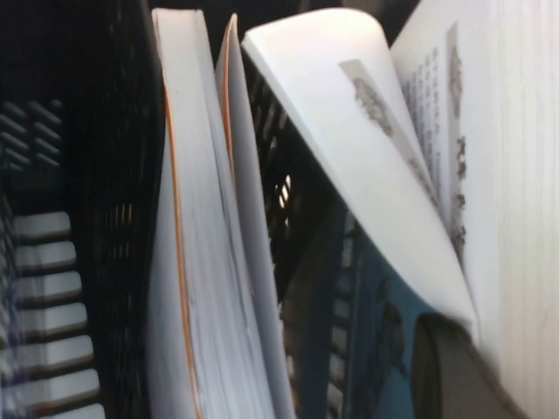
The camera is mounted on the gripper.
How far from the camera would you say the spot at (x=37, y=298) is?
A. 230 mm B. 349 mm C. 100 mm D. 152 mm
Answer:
B.
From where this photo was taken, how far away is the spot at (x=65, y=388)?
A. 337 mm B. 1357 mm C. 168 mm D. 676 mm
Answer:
A.
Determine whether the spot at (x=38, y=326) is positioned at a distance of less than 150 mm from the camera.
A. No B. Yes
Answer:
A.
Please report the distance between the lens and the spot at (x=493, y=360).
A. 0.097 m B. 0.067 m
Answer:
A.
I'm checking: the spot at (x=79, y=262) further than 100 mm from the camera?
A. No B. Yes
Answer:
B.
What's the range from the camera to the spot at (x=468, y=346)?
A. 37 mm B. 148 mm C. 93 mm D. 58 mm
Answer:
C.
